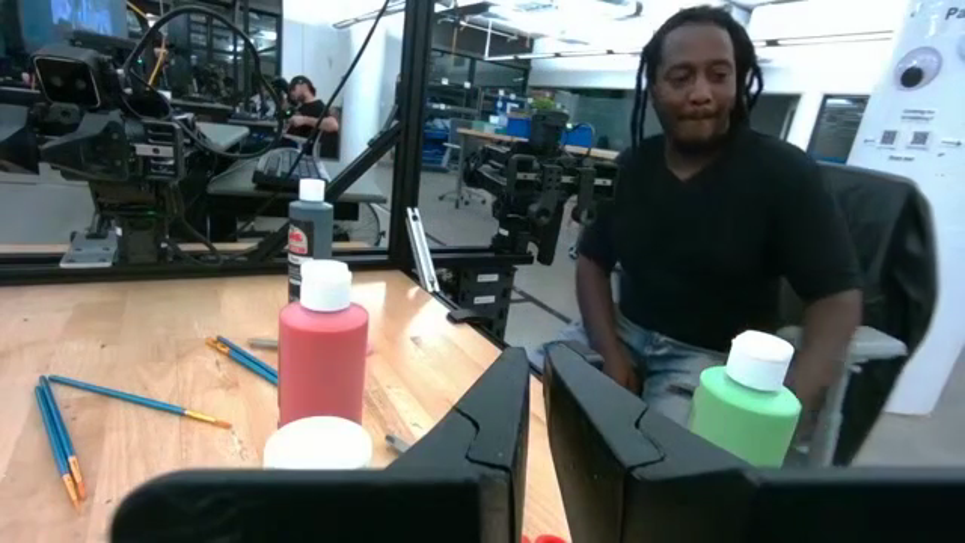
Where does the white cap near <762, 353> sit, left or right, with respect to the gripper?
right

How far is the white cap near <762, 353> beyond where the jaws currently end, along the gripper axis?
119 millimeters

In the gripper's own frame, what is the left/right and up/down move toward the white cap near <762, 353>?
right 128 millimeters and down 64 millimeters

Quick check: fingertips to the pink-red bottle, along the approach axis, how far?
141 millimeters

